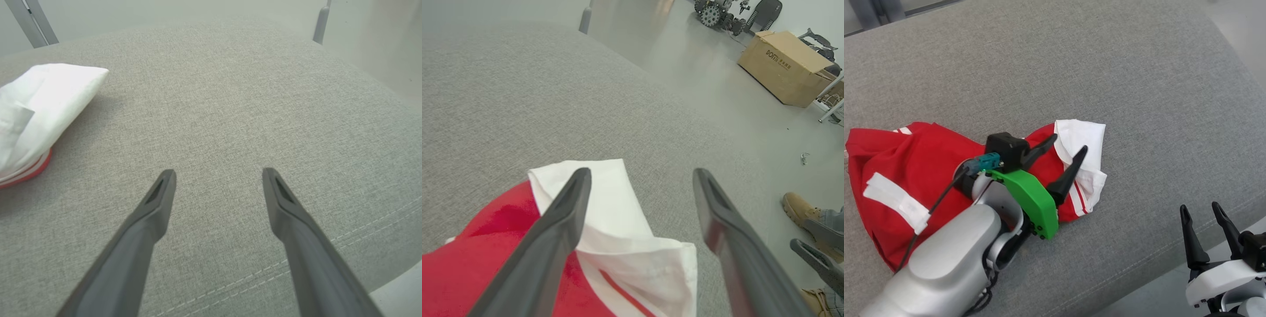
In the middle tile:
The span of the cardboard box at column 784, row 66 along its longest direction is 72 cm.
